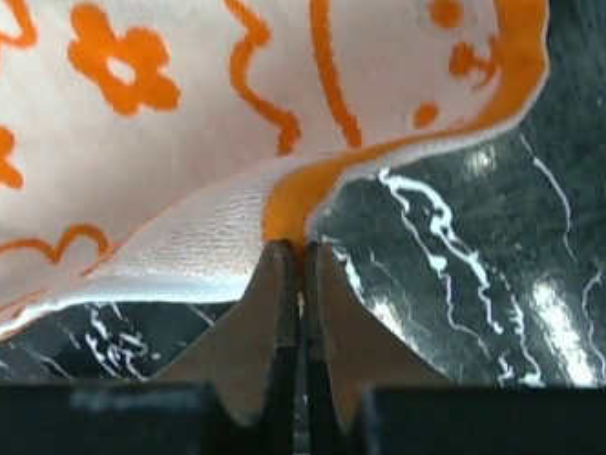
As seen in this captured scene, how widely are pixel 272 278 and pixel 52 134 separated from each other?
227mm

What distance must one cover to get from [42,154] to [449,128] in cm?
19.3

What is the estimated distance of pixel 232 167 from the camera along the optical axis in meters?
0.284

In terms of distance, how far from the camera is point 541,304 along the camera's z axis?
27.2cm

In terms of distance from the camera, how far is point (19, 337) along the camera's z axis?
17.85 inches

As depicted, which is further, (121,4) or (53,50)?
(53,50)

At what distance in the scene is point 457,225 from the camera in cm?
26.4

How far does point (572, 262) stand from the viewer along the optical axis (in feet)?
0.834

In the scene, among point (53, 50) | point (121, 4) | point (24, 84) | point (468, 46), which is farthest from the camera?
point (24, 84)

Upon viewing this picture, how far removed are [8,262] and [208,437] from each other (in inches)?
14.37

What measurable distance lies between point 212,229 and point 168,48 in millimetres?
101

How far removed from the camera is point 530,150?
23.2 cm

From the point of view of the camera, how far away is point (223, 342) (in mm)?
93

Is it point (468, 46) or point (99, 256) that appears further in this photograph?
point (99, 256)

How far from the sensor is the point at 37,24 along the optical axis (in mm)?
275

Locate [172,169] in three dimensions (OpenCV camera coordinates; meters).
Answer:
(-0.054, -0.025, 0.299)

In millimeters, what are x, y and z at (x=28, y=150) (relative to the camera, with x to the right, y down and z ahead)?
(-127, -36, 328)

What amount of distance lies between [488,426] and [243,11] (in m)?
0.220

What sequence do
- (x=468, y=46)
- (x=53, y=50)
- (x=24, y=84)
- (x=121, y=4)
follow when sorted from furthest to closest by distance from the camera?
(x=24, y=84)
(x=53, y=50)
(x=121, y=4)
(x=468, y=46)

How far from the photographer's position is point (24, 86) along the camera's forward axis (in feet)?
0.988

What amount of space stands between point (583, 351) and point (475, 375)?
5.0 centimetres

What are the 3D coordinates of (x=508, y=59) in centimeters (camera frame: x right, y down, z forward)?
(6.2, -5.0, 21.0)

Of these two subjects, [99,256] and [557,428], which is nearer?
[557,428]
